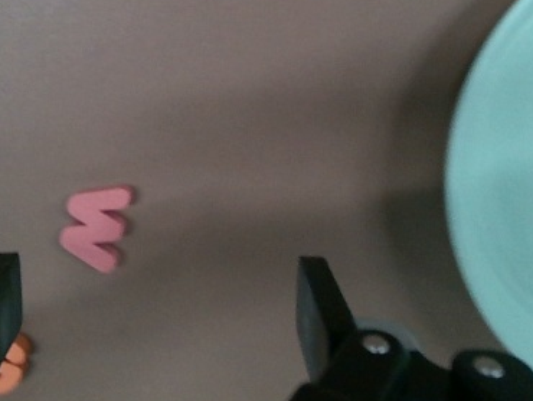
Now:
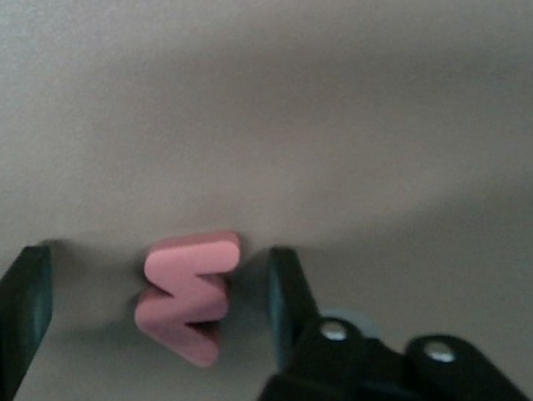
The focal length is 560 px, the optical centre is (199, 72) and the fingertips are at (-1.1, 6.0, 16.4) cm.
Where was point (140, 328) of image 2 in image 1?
[63, 246]
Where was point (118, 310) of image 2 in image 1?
[49, 236]
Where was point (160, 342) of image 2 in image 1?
[76, 256]
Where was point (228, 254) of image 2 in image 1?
[122, 198]
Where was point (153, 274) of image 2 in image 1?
[73, 211]
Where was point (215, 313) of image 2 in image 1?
[112, 237]
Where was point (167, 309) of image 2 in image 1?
[81, 233]
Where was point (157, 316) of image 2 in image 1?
[75, 238]
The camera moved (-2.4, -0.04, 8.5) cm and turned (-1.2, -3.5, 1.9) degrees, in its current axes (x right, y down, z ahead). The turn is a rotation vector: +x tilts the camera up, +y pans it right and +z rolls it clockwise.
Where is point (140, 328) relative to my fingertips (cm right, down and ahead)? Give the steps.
In image 1: (63, 246)
Lens distortion: small
Corrected for the turn = (63, 246) rotated by (1.2, 3.5, -1.9) degrees = (105, 235)
Parallax in y = 235 - 328 = -93 px
Pixels from centre = 235 - 72 = 163 px
Depth = (focal length * move down - pixels from centre * move ahead) / parallax = (560 * (-0.04) - 163 * 8.5) / (-93) = (-22.4 - 1385.5) / (-93) = -1407.9 / (-93) = 15.1 cm
Right of the camera = (x - centre x) * depth / focal length = (140 - 199) * 15.1 / 560 = -1.6 cm
Down from the camera = (y - centre y) * depth / focal length = (328 - 72) * 15.1 / 560 = 6.9 cm
Offset = (right, down, depth) - fingertips = (-1.6, 6.9, 15.1) - (-1.1, 6.0, 16.4) = (-0.5, 0.9, -1.3) cm
Would the fingertips close on that exact spot? yes
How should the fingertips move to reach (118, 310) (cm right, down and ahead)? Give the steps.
In image 1: (49, 236)
Lens distortion: small
Corrected for the turn = (49, 236) rotated by (1.2, 3.5, -1.9) degrees = (91, 225)
Parallax in y = 225 - 310 = -85 px
Pixels from centre = 225 - 72 = 153 px
Depth = (focal length * move down - pixels from centre * move ahead) / parallax = (560 * (-0.04) - 153 * 8.5) / (-85) = (-22.4 - 1300.5) / (-85) = -1322.9 / (-85) = 15.6 cm
Right of the camera = (x - centre x) * depth / focal length = (118 - 199) * 15.6 / 560 = -2.3 cm
Down from the camera = (y - centre y) * depth / focal length = (310 - 72) * 15.6 / 560 = 6.6 cm
Offset = (right, down, depth) - fingertips = (-2.3, 6.6, 15.6) - (-1.1, 6.0, 16.4) = (-1.2, 0.6, -0.8) cm
Would the fingertips close on that exact spot? yes
